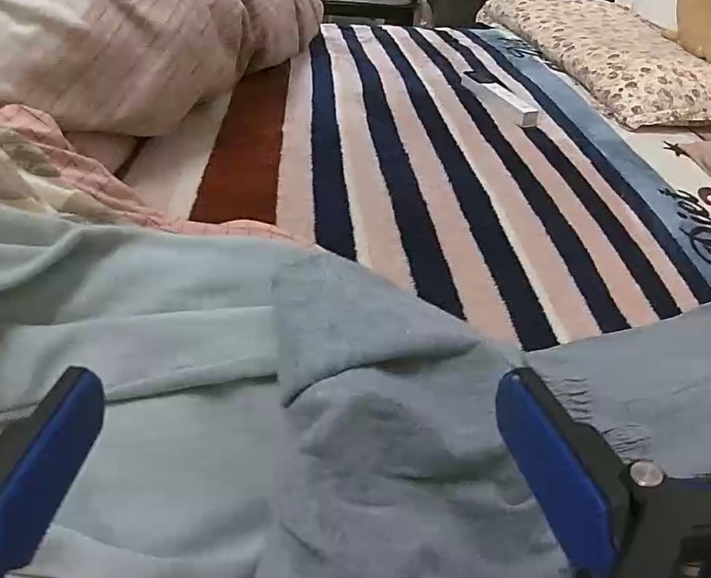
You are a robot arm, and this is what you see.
Locate a pillow and estimate the distance from the camera (cm). (623,59), 66.8cm
What depth would a depth sensor at the camera report for the point at (475,235)? 41.8cm
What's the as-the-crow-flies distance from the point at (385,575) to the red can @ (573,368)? not in the image
Quick one: the striped blanket @ (424,174) or the point at (350,573), which is farther out from the camera? the striped blanket @ (424,174)
